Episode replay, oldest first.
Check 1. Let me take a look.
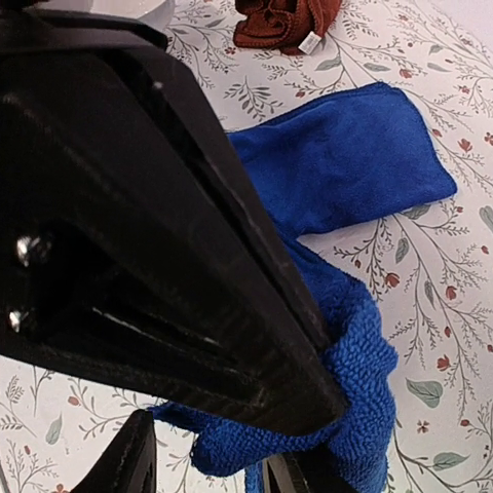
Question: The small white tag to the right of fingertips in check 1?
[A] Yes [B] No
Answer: [A] Yes

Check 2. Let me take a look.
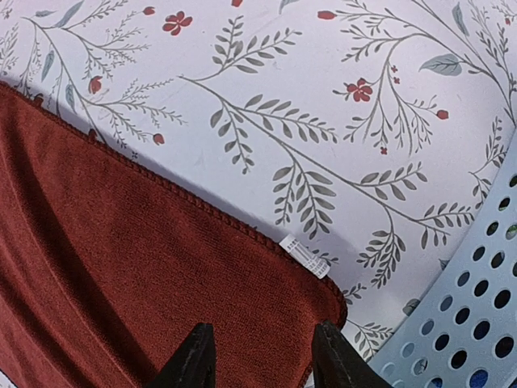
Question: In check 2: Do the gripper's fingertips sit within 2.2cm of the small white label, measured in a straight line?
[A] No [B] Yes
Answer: [A] No

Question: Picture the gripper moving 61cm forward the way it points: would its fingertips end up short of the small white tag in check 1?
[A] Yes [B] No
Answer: [B] No

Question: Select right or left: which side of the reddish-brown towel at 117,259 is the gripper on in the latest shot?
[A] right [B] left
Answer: [A] right

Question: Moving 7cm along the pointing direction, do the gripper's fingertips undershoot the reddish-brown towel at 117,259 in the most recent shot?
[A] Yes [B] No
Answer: [B] No

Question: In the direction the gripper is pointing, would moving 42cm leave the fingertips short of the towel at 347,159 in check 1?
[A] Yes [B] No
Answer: [B] No

